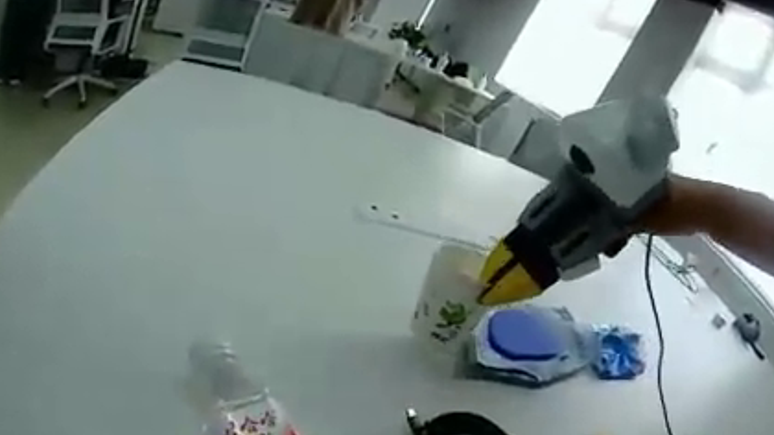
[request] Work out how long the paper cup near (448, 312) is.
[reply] About 9.5 cm
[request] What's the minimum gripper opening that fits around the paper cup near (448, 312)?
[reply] About 5.4 cm
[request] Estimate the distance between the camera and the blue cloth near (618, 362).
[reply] About 51.9 cm
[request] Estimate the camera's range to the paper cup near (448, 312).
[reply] About 32.1 cm
